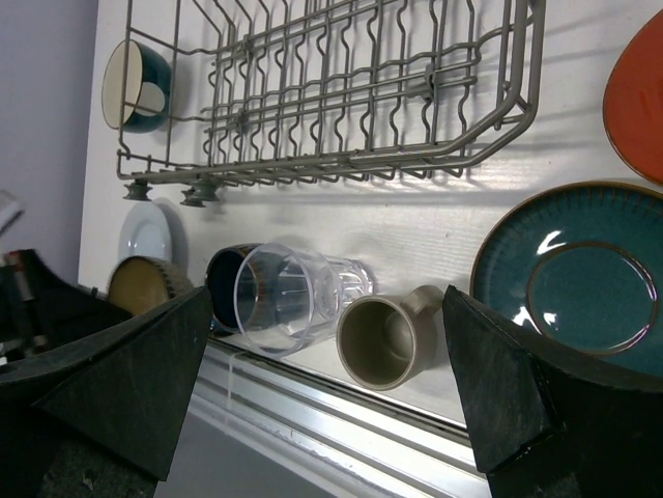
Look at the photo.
> In a mirror-image copy of this photo, is the beige cup to the right or left of the blue mug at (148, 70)?
(1) left
(2) right
1
> Rejecting the object shown higher in the frame, which of the beige cup or the blue mug would be chosen?
(1) the blue mug
(2) the beige cup
2
> If the arm slides the beige cup to the left in the image, does that move it away from or toward the blue mug?
(1) away from
(2) toward
2
> If the robot grabbed at the view's centre and missed the teal bowl at (570, 265), which way should the next attempt move, right or left?
(1) right
(2) left
1
> Suppose a robot must pull the teal bowl at (570, 265), not push it, so it lines up with the image centre. Which side of the teal bowl at (570, 265) should the gripper hold, left or right?
(1) left
(2) right
1
